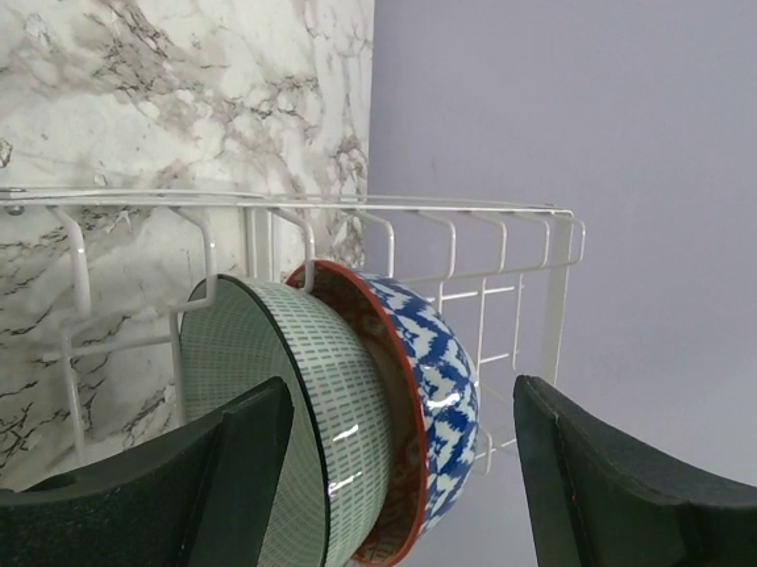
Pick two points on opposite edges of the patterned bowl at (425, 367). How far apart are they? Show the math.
True span ~ 8.4 cm
Edge pixels: (386, 278), (425, 530)
Span in the image = sqrt((425 - 386)**2 + (530 - 278)**2) = 255 px
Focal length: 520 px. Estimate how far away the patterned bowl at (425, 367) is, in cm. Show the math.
Depth = focal length * true span / span in the image = 520 * 8.4 / 255 = 17.1 cm
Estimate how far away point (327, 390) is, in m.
0.144
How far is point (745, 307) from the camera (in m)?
0.599
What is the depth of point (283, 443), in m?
0.140
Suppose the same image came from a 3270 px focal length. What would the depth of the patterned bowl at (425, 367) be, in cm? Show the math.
Depth = focal length * true span / span in the image = 3270 * 8.4 / 255 = 107.7 cm
